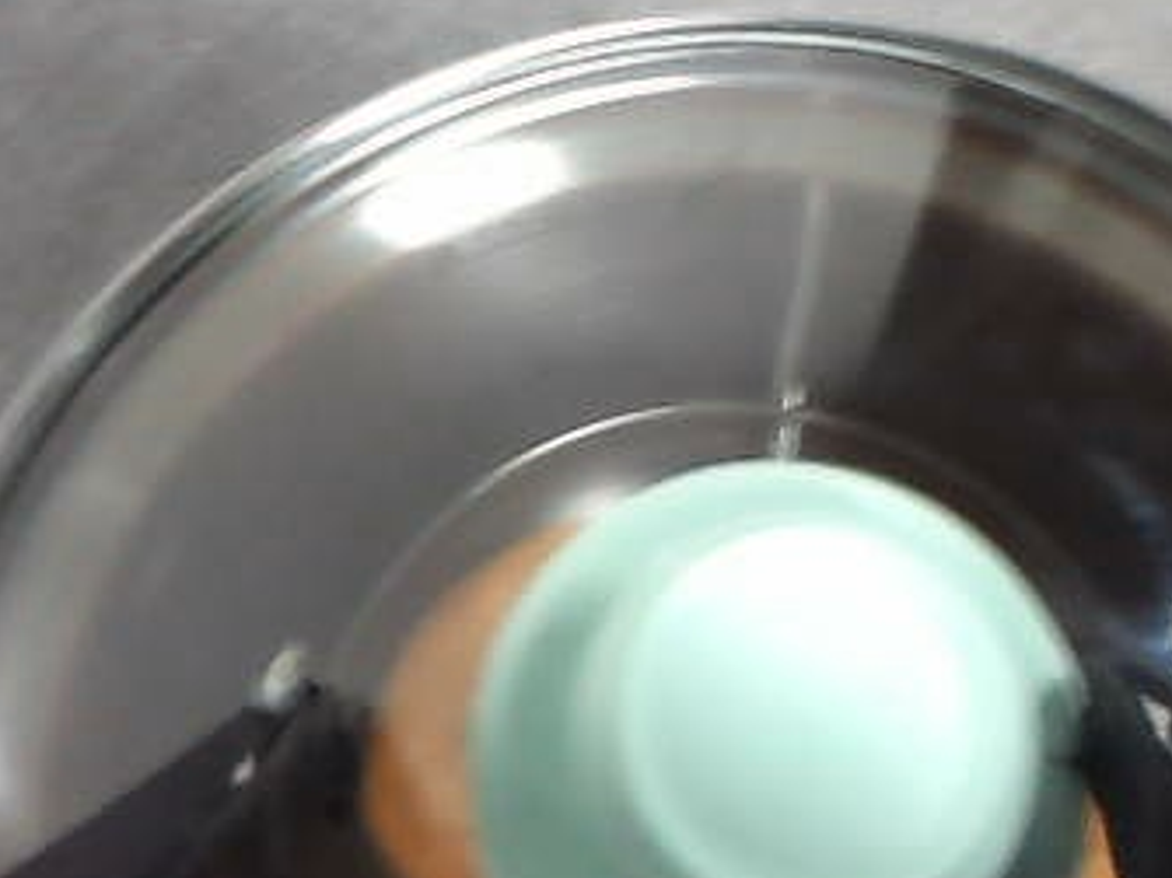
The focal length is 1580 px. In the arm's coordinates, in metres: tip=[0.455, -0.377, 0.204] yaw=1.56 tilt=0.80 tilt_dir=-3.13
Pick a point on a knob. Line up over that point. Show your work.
Knob: pixel (778, 729)
Spot straight below the gripper: (728, 726)
Error right in the image ~ 0.004 m
Error up in the image ~ -0.003 m
Image right, in the arm's axes = (cos(yaw), sin(yaw)) = (cos(1.56), sin(1.56)) = (0.011, 1.000)
Image up, in the arm's axes = (-sin(yaw), cos(yaw)) = (-1.000, 0.011)
Move = error right * image right + error up * image up = 0.004 * (0.011, 1.000) + (-0.003) * (-1.000, 0.011) = (0.003, 0.004) m
Target = tip + move = (0.455, -0.377) + (0.003, 0.004) = (0.458, -0.373) m
Distance to move = sqrt(0.003**2 + 0.004**2) = 0.005 m
Lined up before the move (within 0.02 m)? 0.005 < 0.02, so yes
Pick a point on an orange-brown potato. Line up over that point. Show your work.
Orange-brown potato: pixel (428, 711)
Spot straight below the gripper: (728, 726)
Error right in the image ~ -0.033 m
Error up in the image ~ 0.011 m
Image right, in the arm's axes = (cos(yaw), sin(yaw)) = (cos(1.56), sin(1.56)) = (0.011, 1.000)
Image up, in the arm's axes = (-sin(yaw), cos(yaw)) = (-1.000, 0.011)
Move = error right * image right + error up * image up = -0.033 * (0.011, 1.000) + 0.011 * (-1.000, 0.011) = (-0.011, -0.033) m
Target = tip + move = (0.455, -0.377) + (-0.011, -0.033) = (0.444, -0.410) m
Distance to move = sqrt((-0.011)**2 + (-0.033)**2) = 0.035 m
Lined up before the move (within 0.02 m)? 0.035 >= 0.02, so no
